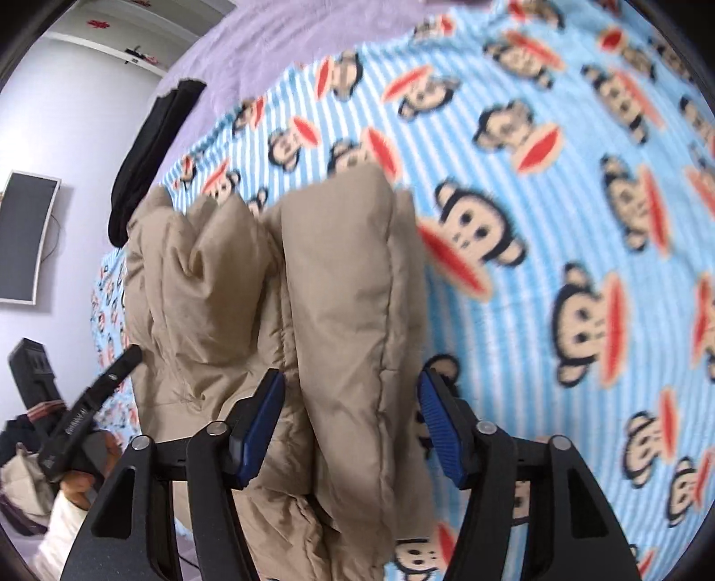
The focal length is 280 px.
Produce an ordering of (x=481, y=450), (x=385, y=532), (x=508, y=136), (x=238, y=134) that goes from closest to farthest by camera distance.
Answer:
(x=481, y=450)
(x=385, y=532)
(x=508, y=136)
(x=238, y=134)

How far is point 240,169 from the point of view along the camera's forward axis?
0.305 meters

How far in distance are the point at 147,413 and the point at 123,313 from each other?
354 millimetres

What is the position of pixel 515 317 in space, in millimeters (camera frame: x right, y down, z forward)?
(114, 9, 165)

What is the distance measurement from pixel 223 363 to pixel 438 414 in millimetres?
130

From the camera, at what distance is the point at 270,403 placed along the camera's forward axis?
0.307ft

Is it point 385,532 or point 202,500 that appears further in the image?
point 385,532

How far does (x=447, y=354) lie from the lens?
0.613ft

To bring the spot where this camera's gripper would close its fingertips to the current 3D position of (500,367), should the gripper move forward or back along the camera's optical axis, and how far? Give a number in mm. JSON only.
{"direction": "forward", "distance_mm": 39}

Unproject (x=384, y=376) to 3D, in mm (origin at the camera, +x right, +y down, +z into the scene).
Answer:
(14, 29, 108)

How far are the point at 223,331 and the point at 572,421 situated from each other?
241 mm

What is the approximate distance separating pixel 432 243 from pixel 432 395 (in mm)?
134

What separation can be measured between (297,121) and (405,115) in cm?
13.8

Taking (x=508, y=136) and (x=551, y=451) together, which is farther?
(x=508, y=136)

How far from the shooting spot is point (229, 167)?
31.5 centimetres

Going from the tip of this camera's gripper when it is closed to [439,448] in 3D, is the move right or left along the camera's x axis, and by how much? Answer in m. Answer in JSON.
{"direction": "right", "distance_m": 0.030}

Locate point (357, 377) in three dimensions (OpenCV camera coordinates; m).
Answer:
(0.003, 0.029, 0.109)

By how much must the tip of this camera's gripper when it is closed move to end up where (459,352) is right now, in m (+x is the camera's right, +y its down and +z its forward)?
(0.076, -0.003, 0.054)

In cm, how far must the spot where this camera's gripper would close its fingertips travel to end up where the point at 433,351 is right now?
8.7

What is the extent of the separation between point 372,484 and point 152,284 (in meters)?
0.175

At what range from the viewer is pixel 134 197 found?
42.8 centimetres

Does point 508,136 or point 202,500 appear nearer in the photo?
point 202,500

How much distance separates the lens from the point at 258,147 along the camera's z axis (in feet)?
0.980

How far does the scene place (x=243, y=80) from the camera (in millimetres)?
315

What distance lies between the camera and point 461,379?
180 mm

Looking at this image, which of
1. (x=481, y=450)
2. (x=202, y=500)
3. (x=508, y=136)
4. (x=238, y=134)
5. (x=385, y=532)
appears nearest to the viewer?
(x=202, y=500)

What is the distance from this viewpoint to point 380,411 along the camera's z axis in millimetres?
106
